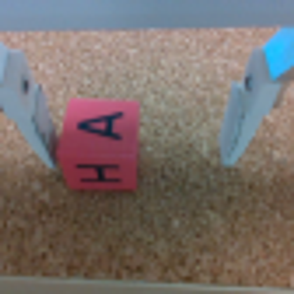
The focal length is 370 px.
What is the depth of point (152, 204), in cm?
18.0
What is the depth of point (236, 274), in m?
0.163
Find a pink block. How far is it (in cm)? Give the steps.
Position in the image: (96, 148)
Edges: (61, 143), (138, 143)
Apparent size = 138 - 61 = 77 px
Physical size ≈ 3.2 cm
Distance from the camera = focal length · physical size / apparent size = 370 · 3.2 / 77 = 15.4 cm
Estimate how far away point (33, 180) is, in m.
0.187
